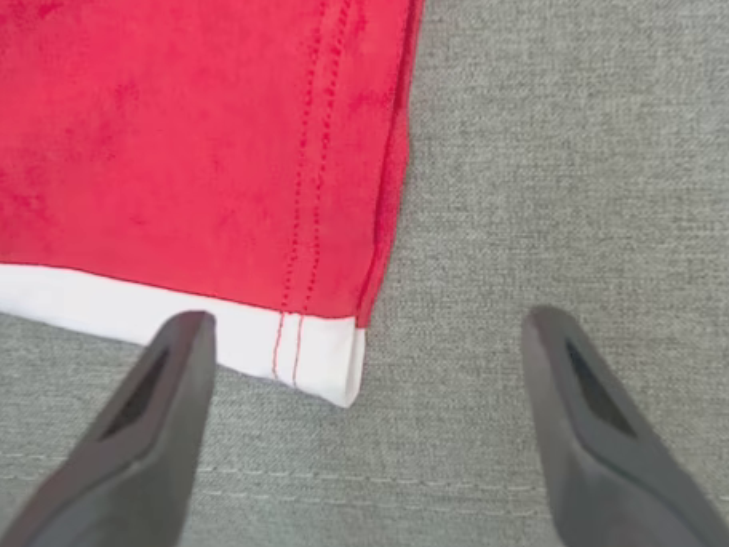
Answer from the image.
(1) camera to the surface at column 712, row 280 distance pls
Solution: Looks like 6.0 inches.
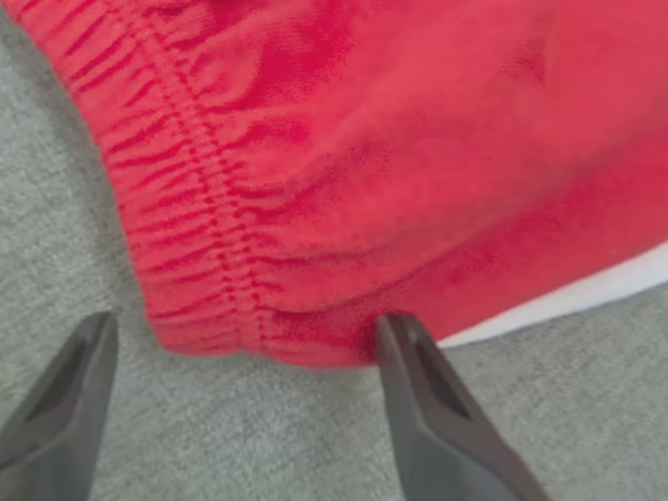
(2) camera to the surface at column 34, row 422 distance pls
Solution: Looks like 2.9 inches.
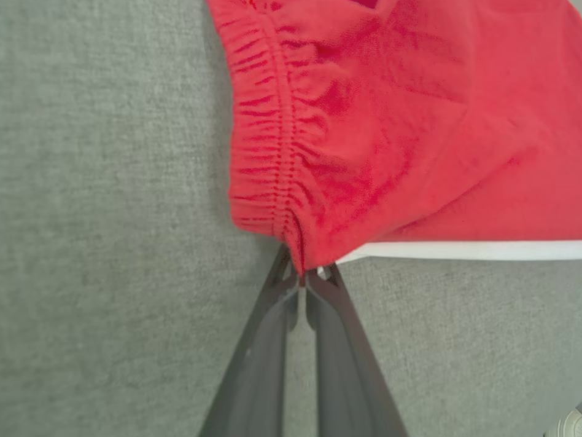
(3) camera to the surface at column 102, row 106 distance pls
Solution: Looks like 3.2 inches.
